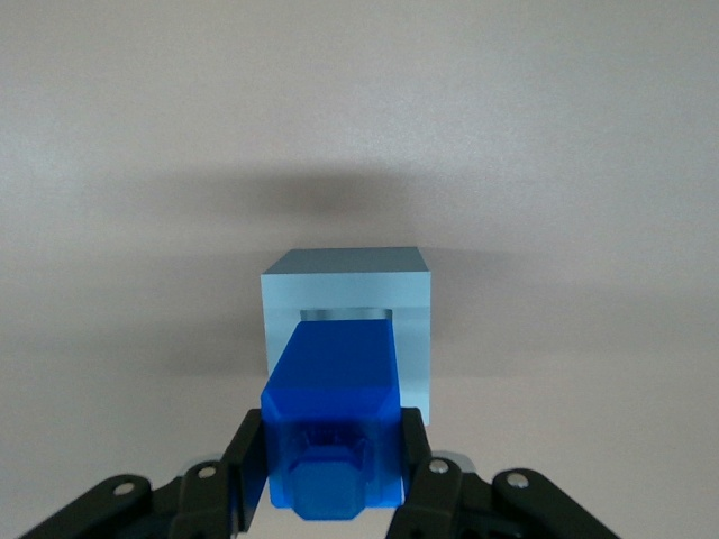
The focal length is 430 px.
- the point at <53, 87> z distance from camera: 11.5 inches
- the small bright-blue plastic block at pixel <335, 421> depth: 5.5 inches
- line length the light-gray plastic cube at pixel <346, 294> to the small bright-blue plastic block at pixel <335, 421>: 4.0 inches
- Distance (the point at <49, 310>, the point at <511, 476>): 14.0 inches
